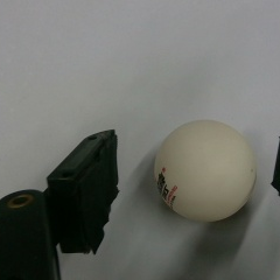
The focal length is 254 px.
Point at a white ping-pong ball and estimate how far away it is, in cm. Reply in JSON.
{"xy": [205, 170], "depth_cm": 8.6}
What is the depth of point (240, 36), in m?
0.159
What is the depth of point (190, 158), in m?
0.087
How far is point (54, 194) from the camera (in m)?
0.067
